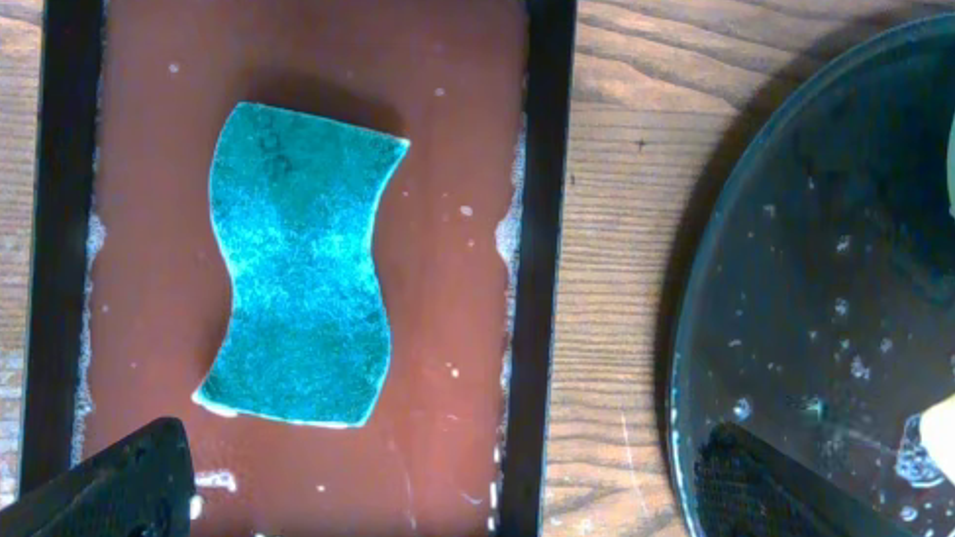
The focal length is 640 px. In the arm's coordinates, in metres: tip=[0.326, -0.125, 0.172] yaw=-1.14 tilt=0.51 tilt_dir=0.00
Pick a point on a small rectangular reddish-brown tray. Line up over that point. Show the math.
Small rectangular reddish-brown tray: at (148, 53)
Going straight down, the gripper lands at: (350, 318)
Gap right in the image ≈ -0.079 m
Gap up in the image ≈ 0.102 m
Image right, in the arm's axes = (cos(yaw), sin(yaw)) = (cos(-1.14), sin(-1.14)) = (0.418, -0.909)
Image up, in the arm's axes = (-sin(yaw), cos(yaw)) = (0.909, 0.418)
Move = gap right * image right + gap up * image up = -0.079 * (0.418, -0.909) + 0.102 * (0.909, 0.418) = (0.060, 0.114) m
Target = tip + move = (0.326, -0.125) + (0.060, 0.114) = (0.386, -0.011) m
Distance to move = sqrt(0.060^2 + 0.114^2) = 0.129 m
Lined up before moving (within 0.02 m)? 0.129 >= 0.02, so no
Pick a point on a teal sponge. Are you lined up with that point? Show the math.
Teal sponge: at (301, 263)
Going straight down, the gripper lands at: (350, 318)
Gap right in the image ≈ -0.019 m
Gap up in the image ≈ 0.021 m
Image right, in the arm's axes = (cos(yaw), sin(yaw)) = (cos(-1.14), sin(-1.14)) = (0.418, -0.909)
Image up, in the arm's axes = (-sin(yaw), cos(yaw)) = (0.909, 0.418)
Move = gap right * image right + gap up * image up = -0.019 * (0.418, -0.909) + 0.021 * (0.909, 0.418) = (0.011, 0.026) m
Target = tip + move = (0.326, -0.125) + (0.011, 0.026) = (0.337, -0.099) m
Distance to move = sqrt(0.011^2 + 0.026^2) = 0.028 m
Lined up (within 0.02 m)? 0.028 >= 0.02, so no
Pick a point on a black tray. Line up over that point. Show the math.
Black tray: at (795, 269)
Going straight down, the gripper lands at: (350, 318)
Gap right in the image ≈ 0.217 m
Gap up in the image ≈ 0.017 m
Image right, in the arm's axes = (cos(yaw), sin(yaw)) = (cos(-1.14), sin(-1.14)) = (0.418, -0.909)
Image up, in the arm's axes = (-sin(yaw), cos(yaw)) = (0.909, 0.418)
Move = gap right * image right + gap up * image up = 0.217 * (0.418, -0.909) + 0.017 * (0.909, 0.418) = (0.106, -0.190) m
Target = tip + move = (0.326, -0.125) + (0.106, -0.190) = (0.432, -0.315) m
Distance to move = sqrt(0.106^2 + (-0.190)^2) = 0.218 m
Lined up before moving (within 0.02 m)? 0.218 >= 0.02, so no
